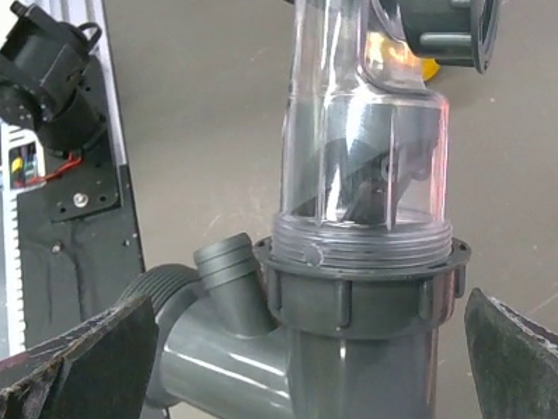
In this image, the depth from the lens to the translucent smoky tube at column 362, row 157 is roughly fifteen centimetres.
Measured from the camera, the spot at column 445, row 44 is fourteen centimetres away.
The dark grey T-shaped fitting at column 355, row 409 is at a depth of sixteen centimetres.
